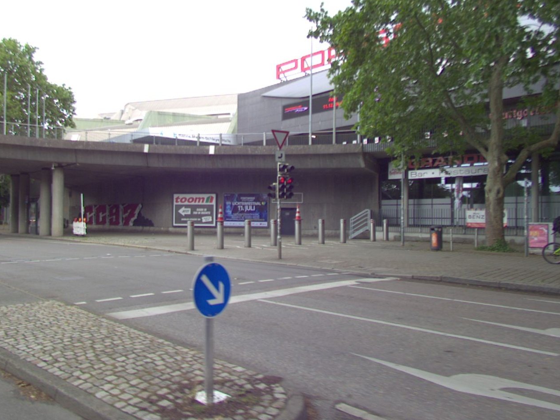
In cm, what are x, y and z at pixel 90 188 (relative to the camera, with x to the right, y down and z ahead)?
(-2045, -227, 4590)

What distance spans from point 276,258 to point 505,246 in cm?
946

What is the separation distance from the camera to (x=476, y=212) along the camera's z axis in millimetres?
26168

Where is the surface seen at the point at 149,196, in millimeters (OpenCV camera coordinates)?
(-11511, -1136, 38184)

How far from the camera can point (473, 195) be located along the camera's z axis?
101 feet

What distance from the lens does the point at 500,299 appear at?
9163 mm

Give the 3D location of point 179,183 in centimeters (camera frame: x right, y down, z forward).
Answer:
(-841, -218, 3625)

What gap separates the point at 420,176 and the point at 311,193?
27.8 ft

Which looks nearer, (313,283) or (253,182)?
(313,283)

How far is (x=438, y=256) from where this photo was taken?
58.4 ft

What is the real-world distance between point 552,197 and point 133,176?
2992 cm

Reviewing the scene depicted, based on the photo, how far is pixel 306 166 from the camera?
31157 mm

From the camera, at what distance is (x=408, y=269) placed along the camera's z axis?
14.2m

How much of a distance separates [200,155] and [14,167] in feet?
49.6

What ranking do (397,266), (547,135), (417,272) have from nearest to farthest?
(417,272), (397,266), (547,135)

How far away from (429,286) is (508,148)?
13041 millimetres

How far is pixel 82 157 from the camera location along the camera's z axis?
3009cm

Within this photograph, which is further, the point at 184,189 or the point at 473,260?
the point at 184,189

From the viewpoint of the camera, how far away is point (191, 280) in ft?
34.3

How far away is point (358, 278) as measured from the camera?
12.0 meters

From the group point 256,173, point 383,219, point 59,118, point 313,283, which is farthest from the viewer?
point 59,118

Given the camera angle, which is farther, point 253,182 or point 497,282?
point 253,182

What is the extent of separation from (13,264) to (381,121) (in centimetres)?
1603
